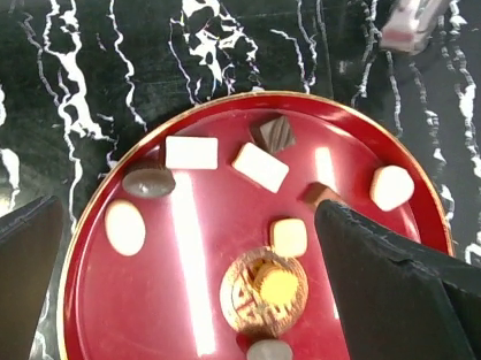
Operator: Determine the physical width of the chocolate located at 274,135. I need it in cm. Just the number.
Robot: 2.6
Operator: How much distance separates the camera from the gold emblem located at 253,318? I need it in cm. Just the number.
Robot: 34.0
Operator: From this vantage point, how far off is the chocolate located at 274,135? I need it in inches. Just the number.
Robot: 12.7
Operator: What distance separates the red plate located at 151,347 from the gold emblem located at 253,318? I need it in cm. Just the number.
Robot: 8.0
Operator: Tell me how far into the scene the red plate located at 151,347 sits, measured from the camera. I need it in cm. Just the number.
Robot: 32.6
